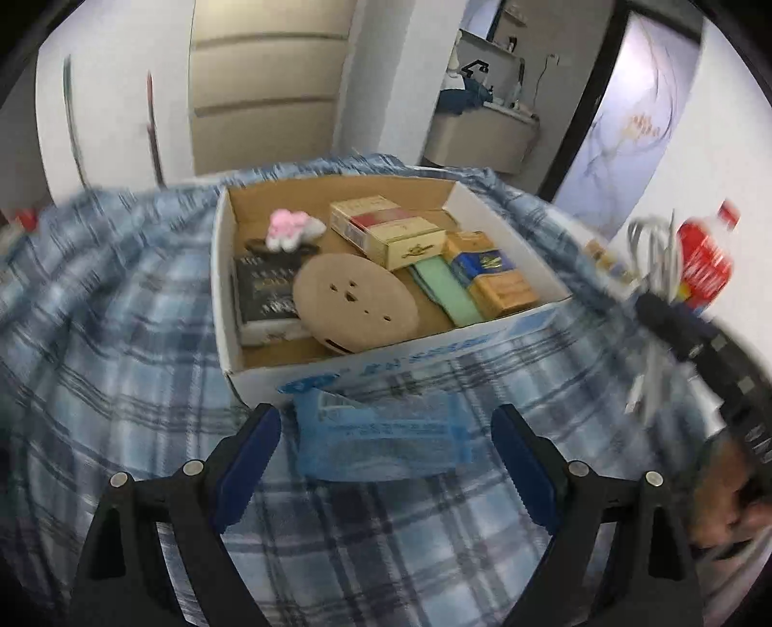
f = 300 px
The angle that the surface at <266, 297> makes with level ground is 2°.
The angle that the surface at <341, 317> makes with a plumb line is 73°.
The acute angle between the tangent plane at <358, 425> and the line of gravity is 72°.
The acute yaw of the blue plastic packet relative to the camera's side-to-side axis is 5°.
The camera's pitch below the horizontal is 47°.
